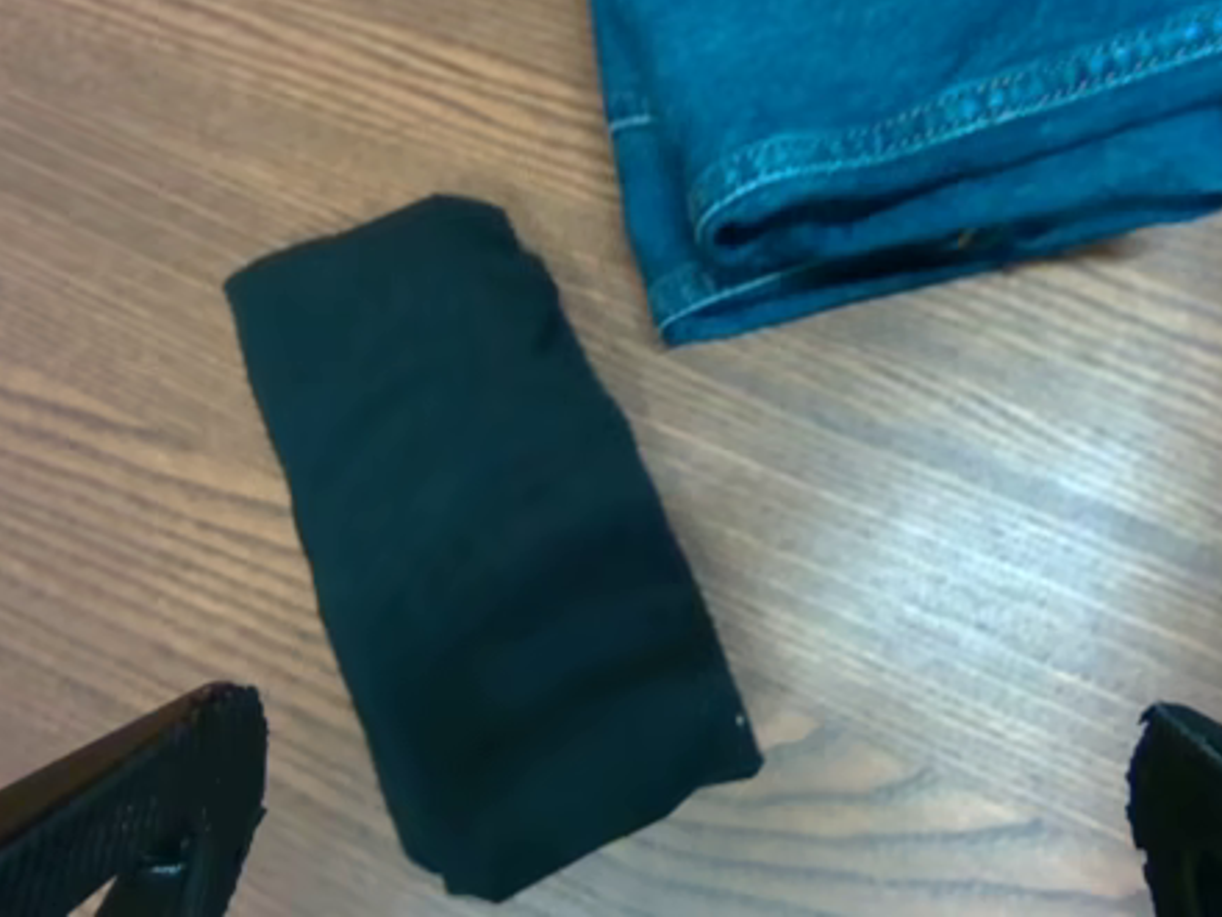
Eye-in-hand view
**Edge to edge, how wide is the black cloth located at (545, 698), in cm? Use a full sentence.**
The black cloth located at (545, 698) measures 9.9 centimetres across.

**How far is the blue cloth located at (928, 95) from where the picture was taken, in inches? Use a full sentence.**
Looking through the camera, the blue cloth located at (928, 95) is about 8.7 inches away.

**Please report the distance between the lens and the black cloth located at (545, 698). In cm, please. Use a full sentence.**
The black cloth located at (545, 698) appears at a camera distance of 23.3 centimetres.

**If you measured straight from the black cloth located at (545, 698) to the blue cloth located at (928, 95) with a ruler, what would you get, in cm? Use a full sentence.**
Measured point to point, the black cloth located at (545, 698) and the blue cloth located at (928, 95) are 18.0 centimetres apart.

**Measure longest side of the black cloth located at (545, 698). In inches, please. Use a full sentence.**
The length of the black cloth located at (545, 698) is about 7.2 inches.

